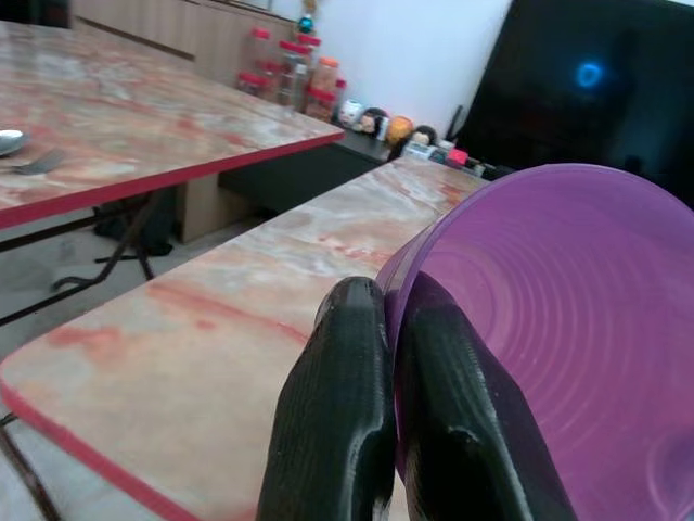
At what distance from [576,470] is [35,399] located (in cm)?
25.8

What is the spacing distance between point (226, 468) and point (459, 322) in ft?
0.656

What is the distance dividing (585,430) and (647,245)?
5.4 cm

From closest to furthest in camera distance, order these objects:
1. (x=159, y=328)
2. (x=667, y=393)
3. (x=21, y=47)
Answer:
1. (x=667, y=393)
2. (x=159, y=328)
3. (x=21, y=47)

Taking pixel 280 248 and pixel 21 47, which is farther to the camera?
pixel 21 47

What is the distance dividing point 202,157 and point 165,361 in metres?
0.409

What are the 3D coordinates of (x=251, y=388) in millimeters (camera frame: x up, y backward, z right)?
(-81, -275, -62)

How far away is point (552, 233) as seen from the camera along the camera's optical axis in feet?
0.402

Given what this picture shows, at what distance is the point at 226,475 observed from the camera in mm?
221

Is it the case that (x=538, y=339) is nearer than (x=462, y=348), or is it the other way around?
(x=462, y=348)

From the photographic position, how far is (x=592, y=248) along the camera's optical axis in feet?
0.387

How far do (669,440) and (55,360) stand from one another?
295 mm

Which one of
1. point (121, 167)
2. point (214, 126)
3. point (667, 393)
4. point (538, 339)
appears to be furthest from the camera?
point (214, 126)

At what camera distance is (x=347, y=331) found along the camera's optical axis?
67mm

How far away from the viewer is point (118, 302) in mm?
316

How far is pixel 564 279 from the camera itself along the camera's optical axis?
0.435 feet

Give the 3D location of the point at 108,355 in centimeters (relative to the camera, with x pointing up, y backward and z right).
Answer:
(-6.0, -27.1, -14.9)

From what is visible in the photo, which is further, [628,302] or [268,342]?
[268,342]

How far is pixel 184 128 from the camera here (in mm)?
719

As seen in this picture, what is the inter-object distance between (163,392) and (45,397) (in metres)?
0.059

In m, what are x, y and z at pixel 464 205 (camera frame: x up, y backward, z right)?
(0.010, -0.086, 0.023)

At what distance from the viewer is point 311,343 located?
0.072 meters

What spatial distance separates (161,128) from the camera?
2.254ft
